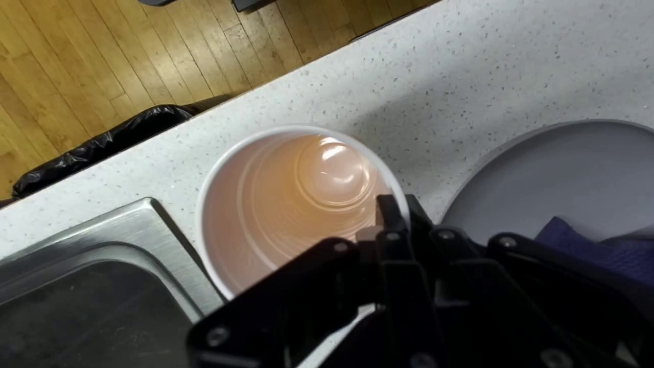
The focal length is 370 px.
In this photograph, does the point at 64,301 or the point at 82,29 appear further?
the point at 82,29

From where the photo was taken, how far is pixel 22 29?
3.443 ft

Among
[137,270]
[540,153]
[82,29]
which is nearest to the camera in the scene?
[540,153]

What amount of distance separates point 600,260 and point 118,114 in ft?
4.045

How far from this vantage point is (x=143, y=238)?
0.340 meters

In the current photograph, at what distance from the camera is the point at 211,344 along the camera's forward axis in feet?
0.272

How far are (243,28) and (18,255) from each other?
2.929ft

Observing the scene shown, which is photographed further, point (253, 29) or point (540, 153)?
point (253, 29)

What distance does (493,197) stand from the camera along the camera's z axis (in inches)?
13.40

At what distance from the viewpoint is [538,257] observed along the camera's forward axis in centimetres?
11.3

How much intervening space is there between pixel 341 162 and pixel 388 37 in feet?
0.371

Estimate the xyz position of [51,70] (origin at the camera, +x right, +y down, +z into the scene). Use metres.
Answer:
(-0.815, -0.320, 1.091)

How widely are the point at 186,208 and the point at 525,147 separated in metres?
0.302

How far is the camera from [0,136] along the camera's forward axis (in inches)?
45.09

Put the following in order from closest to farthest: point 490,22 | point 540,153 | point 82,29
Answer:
point 490,22
point 540,153
point 82,29

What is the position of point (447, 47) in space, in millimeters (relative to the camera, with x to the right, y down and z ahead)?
(93, -106, 297)

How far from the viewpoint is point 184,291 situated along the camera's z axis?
0.363 meters

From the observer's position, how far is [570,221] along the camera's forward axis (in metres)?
0.353

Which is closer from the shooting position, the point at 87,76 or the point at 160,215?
the point at 160,215

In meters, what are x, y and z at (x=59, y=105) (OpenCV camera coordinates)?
(-0.819, -0.226, 1.125)

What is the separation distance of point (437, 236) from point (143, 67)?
1.190 meters

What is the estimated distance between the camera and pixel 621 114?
323 millimetres

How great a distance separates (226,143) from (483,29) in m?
0.227
